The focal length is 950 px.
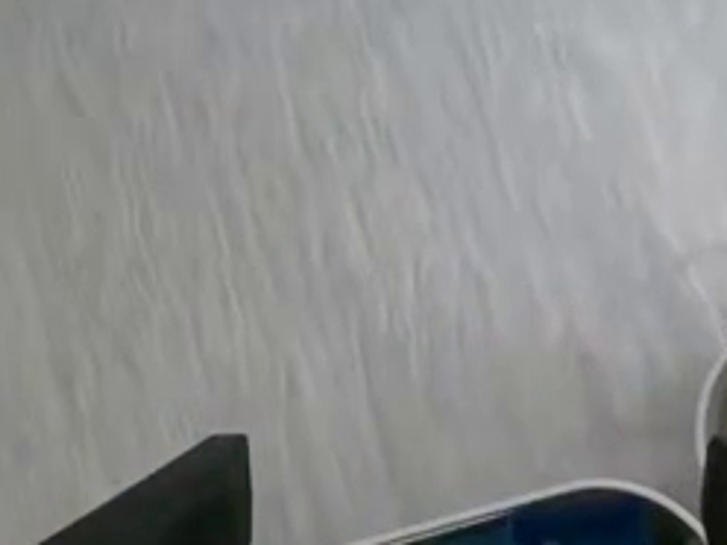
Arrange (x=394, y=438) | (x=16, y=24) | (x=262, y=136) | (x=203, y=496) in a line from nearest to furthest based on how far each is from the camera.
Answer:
(x=203, y=496)
(x=394, y=438)
(x=262, y=136)
(x=16, y=24)

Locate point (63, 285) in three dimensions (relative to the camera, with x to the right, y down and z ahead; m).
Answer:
(-0.105, 0.005, 0.337)

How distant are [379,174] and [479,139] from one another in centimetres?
3.3

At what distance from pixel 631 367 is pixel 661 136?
0.217ft

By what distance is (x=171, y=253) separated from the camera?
0.323 meters

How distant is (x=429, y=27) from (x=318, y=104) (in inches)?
1.68

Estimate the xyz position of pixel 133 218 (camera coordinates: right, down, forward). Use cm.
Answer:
(-7.8, -1.8, 33.0)

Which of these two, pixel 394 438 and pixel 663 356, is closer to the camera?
pixel 663 356

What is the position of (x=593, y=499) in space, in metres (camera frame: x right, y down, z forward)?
(0.052, 0.051, 0.210)

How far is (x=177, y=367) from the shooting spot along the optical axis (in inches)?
12.45

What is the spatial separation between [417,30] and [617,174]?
0.258 feet

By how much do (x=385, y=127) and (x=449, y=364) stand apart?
77mm

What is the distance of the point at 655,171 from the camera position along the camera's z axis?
0.884 ft

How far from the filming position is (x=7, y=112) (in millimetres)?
356

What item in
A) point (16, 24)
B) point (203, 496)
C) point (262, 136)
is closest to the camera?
point (203, 496)

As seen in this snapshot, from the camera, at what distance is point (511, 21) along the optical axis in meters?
0.291

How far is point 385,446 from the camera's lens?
286 millimetres

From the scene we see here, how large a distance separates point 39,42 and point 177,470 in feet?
0.982

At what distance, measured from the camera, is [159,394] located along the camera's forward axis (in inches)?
12.49

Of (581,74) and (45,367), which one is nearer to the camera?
(581,74)

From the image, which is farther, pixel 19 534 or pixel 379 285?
pixel 19 534

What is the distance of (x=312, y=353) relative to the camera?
11.79 inches

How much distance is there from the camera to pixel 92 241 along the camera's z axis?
33.5 cm
